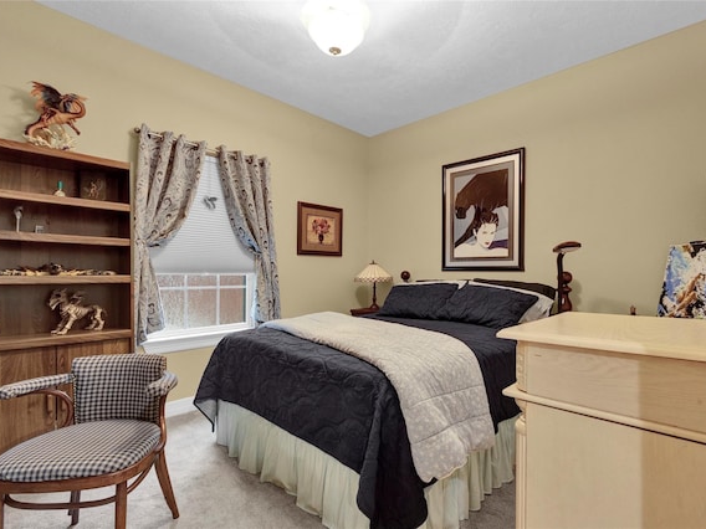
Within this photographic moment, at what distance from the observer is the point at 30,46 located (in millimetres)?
2357

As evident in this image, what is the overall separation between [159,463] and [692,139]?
3.71 m

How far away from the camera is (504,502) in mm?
1788

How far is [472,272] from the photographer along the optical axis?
3572 mm

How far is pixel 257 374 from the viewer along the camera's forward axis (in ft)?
6.66

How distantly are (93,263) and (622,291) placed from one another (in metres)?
3.86

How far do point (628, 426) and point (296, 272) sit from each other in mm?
3296

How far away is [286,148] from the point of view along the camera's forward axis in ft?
12.2

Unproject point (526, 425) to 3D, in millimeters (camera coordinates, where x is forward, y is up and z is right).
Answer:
(872, -390, 420)

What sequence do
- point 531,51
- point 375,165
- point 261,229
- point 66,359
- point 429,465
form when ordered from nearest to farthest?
point 429,465
point 66,359
point 531,51
point 261,229
point 375,165

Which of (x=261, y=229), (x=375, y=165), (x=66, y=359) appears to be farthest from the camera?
(x=375, y=165)

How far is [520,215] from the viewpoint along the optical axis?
324 cm

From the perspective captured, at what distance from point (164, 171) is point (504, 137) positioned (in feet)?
9.65

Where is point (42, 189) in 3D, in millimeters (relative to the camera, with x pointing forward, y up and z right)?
(2385, 487, -2007)

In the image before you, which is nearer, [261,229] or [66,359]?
[66,359]

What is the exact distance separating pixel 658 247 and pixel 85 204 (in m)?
3.89

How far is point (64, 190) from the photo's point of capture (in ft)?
8.09

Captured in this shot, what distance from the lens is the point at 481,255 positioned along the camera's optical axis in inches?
137

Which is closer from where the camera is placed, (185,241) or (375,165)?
(185,241)

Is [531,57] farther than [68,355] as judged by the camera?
Yes

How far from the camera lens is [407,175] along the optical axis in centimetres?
415

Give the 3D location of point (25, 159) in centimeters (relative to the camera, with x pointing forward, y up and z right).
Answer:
(228, 65, -203)

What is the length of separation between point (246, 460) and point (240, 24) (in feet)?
9.23
